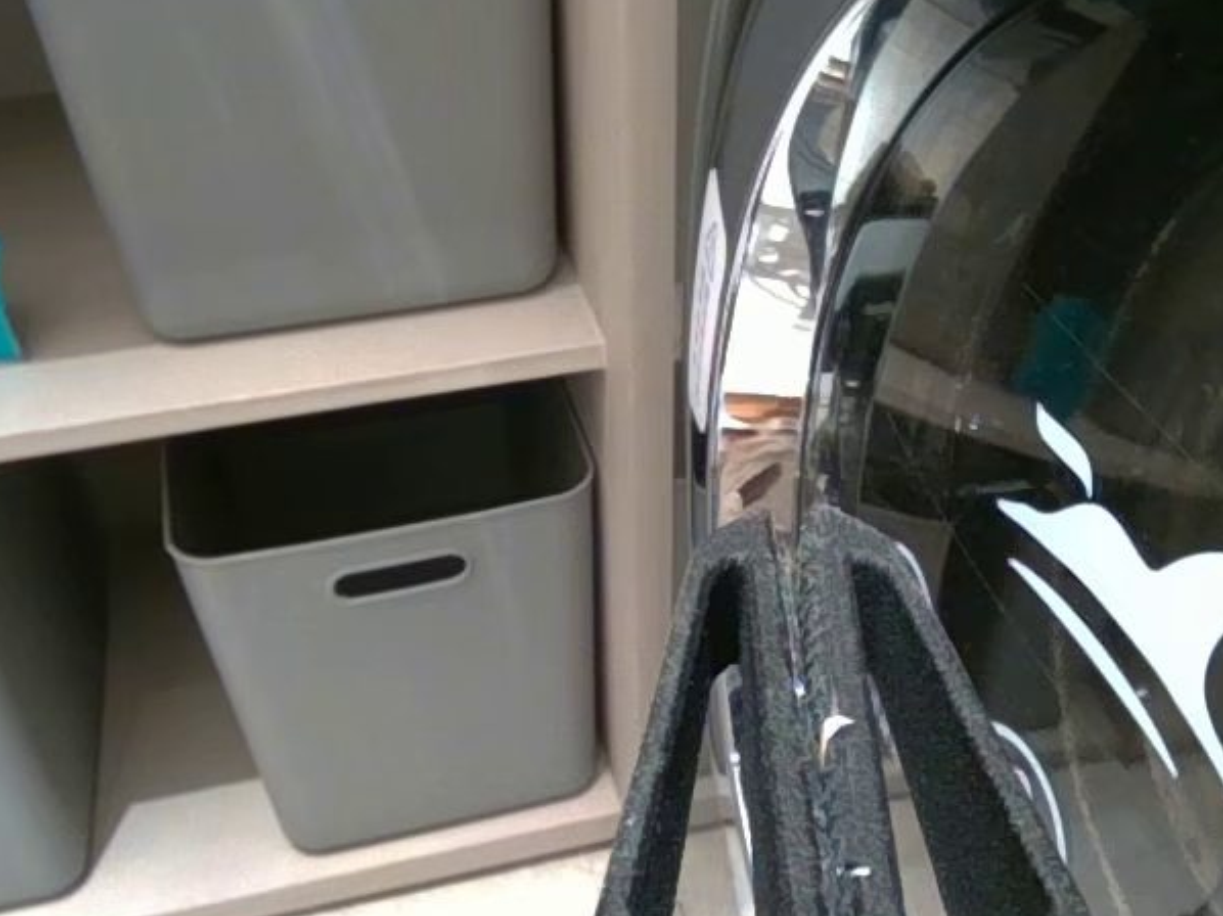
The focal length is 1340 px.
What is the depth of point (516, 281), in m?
0.75
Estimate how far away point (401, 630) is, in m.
0.84
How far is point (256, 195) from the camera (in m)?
0.68
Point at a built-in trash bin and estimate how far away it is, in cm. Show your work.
Pixel: (463, 548)
Edges: (211, 650), (589, 592)
Size in the image = √((589 − 211)² + (650 − 592)²) = 382 px
True size ≈ 23.4 cm
Depth = focal length × true size ÷ size in the image = 1340 × 23.4 ÷ 382 = 82.1 cm
